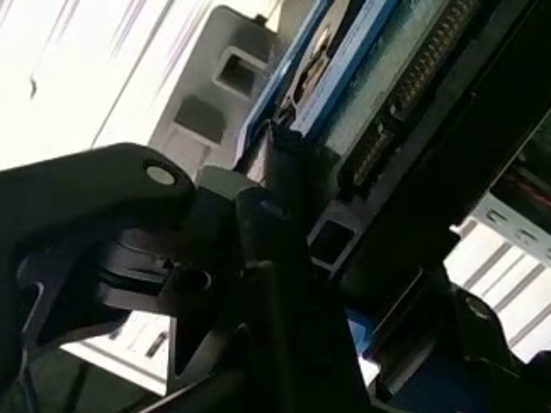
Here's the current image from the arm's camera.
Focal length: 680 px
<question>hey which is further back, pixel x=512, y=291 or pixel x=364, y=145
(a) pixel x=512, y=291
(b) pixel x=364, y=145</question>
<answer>a</answer>
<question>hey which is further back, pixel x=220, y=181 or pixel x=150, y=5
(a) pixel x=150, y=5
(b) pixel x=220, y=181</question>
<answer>a</answer>
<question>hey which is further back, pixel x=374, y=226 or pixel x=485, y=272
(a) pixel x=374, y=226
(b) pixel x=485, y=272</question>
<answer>b</answer>
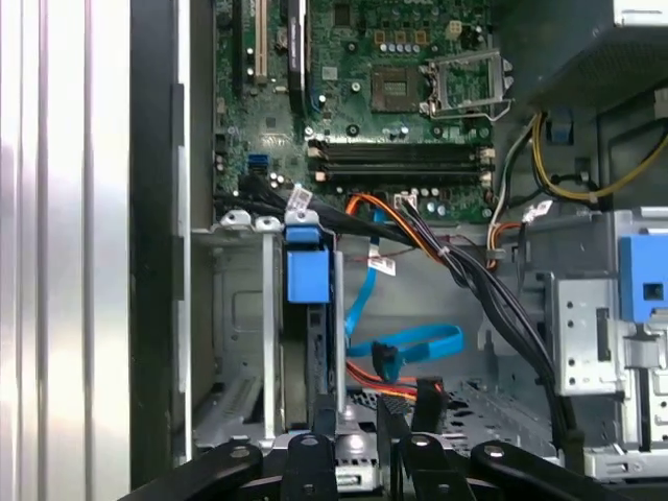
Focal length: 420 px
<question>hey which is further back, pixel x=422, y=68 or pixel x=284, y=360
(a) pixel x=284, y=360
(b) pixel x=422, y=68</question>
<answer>b</answer>
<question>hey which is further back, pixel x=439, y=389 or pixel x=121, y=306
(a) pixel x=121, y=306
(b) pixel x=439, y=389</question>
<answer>a</answer>
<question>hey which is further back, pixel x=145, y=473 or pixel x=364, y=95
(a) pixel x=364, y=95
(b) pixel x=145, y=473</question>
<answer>a</answer>
